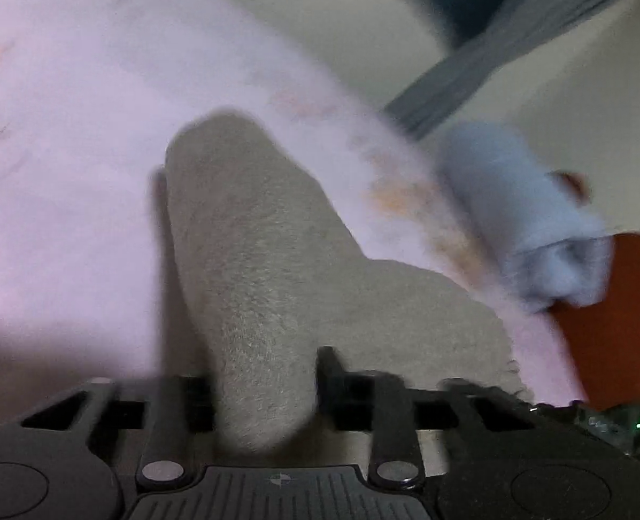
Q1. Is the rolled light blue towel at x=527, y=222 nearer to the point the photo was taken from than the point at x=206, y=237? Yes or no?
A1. no

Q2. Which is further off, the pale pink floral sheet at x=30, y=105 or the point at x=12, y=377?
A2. Looks like the pale pink floral sheet at x=30, y=105.

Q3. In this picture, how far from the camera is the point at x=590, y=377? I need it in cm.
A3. The depth is 100.3 centimetres.

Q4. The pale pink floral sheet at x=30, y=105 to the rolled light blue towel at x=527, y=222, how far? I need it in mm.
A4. Best guess: 933 millimetres.

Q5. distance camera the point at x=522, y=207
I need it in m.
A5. The point at x=522, y=207 sits about 0.870 metres away.

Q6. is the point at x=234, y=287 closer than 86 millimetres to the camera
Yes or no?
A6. no

